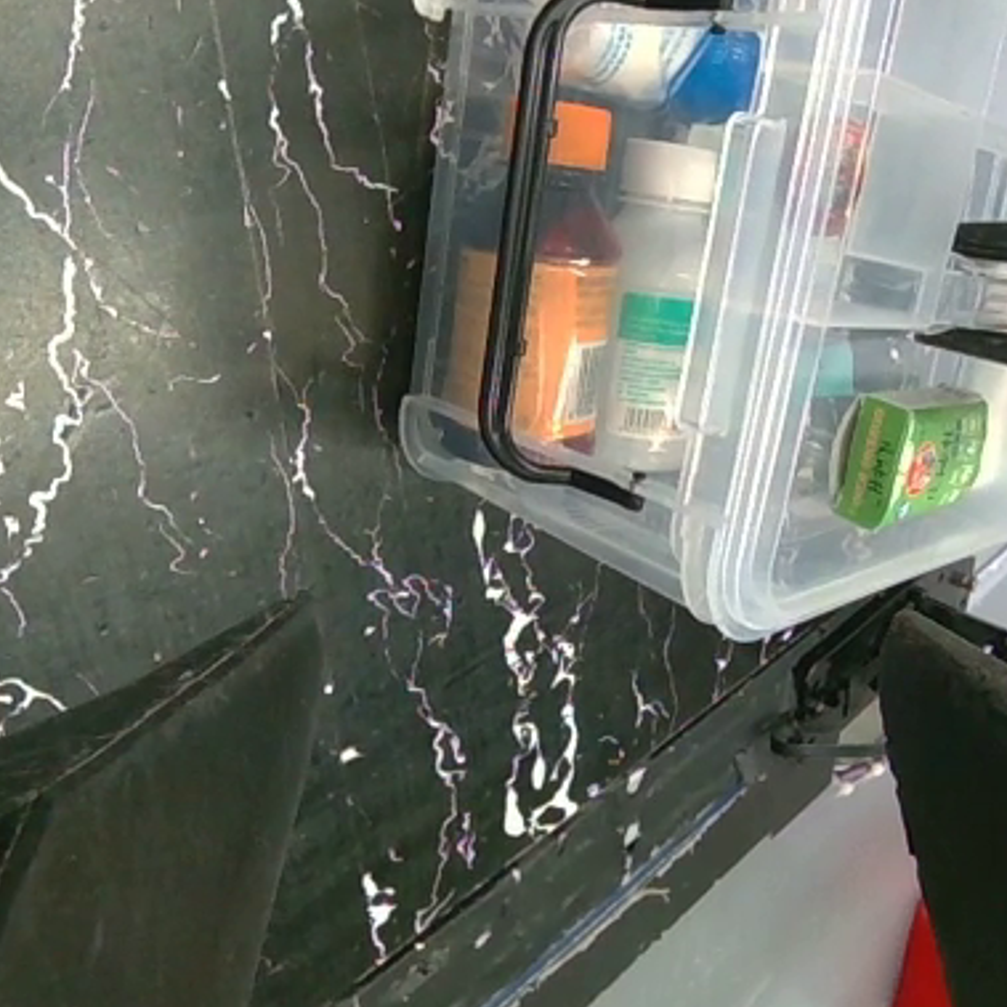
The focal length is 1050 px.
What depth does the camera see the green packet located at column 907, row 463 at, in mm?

273 mm

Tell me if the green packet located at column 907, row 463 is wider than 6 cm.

no

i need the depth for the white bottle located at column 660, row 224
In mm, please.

290 mm

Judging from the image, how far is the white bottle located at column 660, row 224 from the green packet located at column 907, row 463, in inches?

3.7 in

